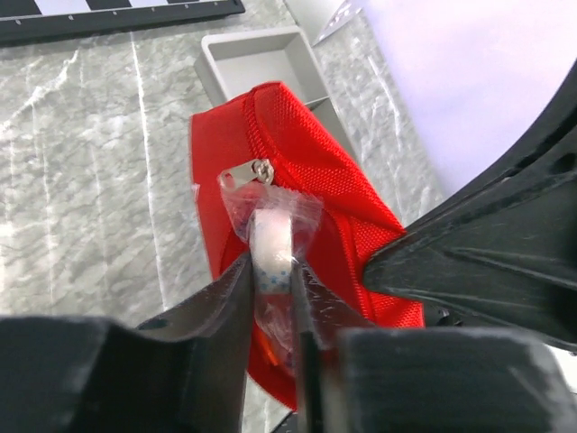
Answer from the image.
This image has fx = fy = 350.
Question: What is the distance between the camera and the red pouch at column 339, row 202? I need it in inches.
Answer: 5.1 inches

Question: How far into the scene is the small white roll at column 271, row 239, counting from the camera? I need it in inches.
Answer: 5.1 inches

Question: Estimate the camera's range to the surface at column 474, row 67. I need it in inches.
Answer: 20.4 inches

